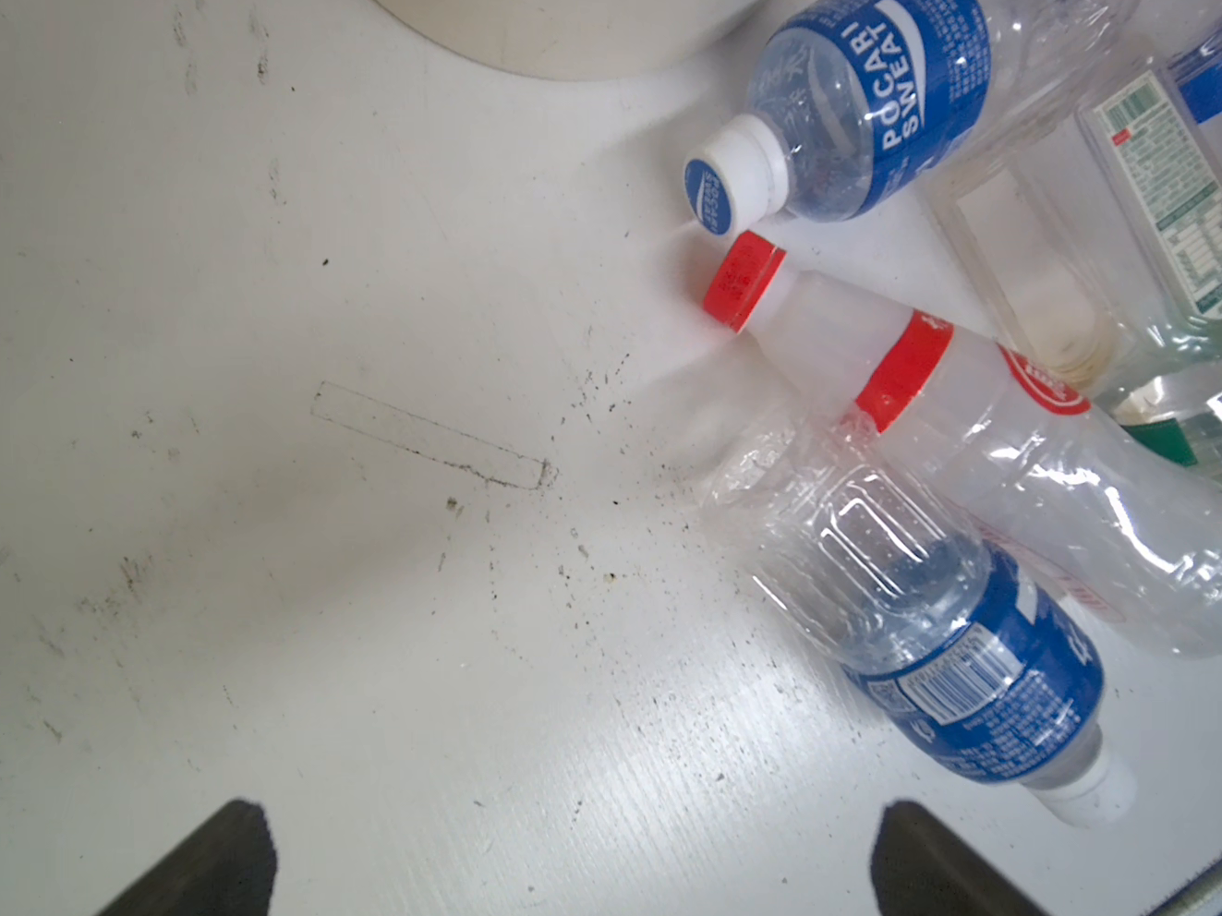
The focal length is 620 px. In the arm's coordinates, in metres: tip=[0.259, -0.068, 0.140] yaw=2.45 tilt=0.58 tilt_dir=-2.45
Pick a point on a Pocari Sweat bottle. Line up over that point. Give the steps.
Pocari Sweat bottle: pixel (956, 45)
Spot straight below the gripper: (530, 673)
Gap right in the picture ≈ 0.120 m
Gap up in the picture ≈ 0.180 m
Picture right, in the arm's axes = (cos(yaw), sin(yaw)) = (cos(2.45), sin(2.45)) = (-0.770, 0.638)
Picture up, in the arm's axes = (-sin(yaw), cos(yaw)) = (-0.638, -0.770)
Move = gap right · picture right + gap up · picture up = 0.120 · (-0.770, 0.638) + 0.180 · (-0.638, -0.770) = (-0.207, -0.062) m
Goal = tip + move = (0.259, -0.068) + (-0.207, -0.062) = (0.052, -0.130) m
Length of the move = √((-0.207)² + (-0.062)²) = 0.216 m
Lined up already (within 0.02 m)? 0.216 ≥ 0.02, so no
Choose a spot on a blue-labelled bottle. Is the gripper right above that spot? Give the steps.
Blue-labelled bottle: pixel (937, 627)
Spot straight below the gripper: (530, 673)
Gap right in the picture ≈ 0.114 m
Gap up in the picture ≈ 0.021 m
Picture right, in the arm's axes = (cos(yaw), sin(yaw)) = (cos(2.45), sin(2.45)) = (-0.770, 0.638)
Picture up, in the arm's axes = (-sin(yaw), cos(yaw)) = (-0.638, -0.770)
Move = gap right · picture right + gap up · picture up = 0.114 · (-0.770, 0.638) + 0.021 · (-0.638, -0.770) = (-0.101, 0.057) m
Goal = tip + move = (0.259, -0.068) + (-0.101, 0.057) = (0.158, -0.011) m
Length of the move = √((-0.101)² + 0.057²) = 0.116 m
Lined up (within 0.02 m)? 0.116 ≥ 0.02, so no
